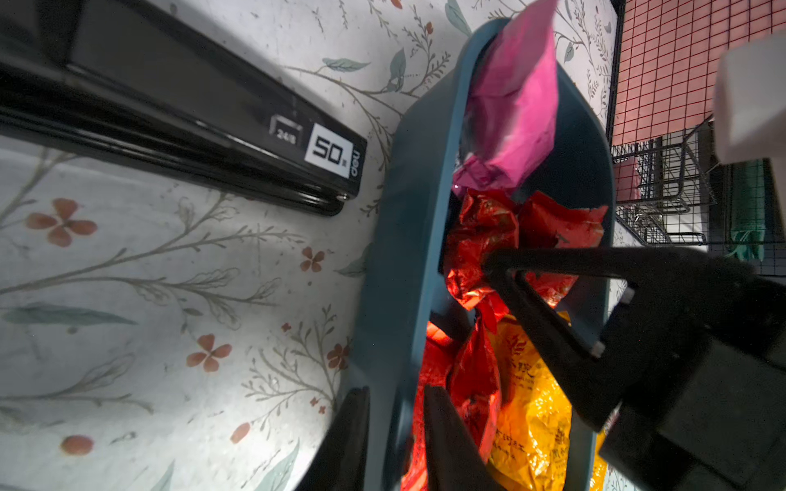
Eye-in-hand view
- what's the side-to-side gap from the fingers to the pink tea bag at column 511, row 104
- 1.8 in right.
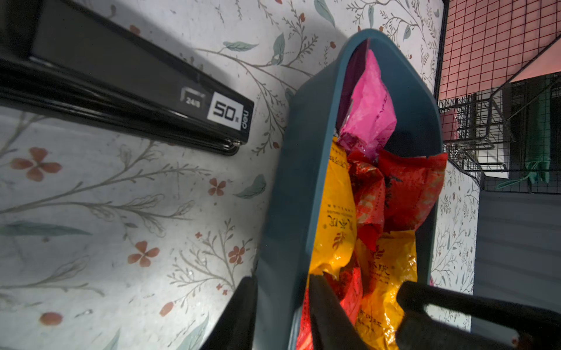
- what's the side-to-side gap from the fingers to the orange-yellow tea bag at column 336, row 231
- 1.4 in right.
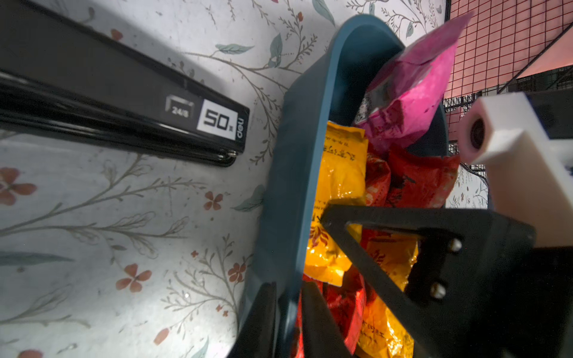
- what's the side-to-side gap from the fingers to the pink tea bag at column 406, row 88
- 2.8 in right.
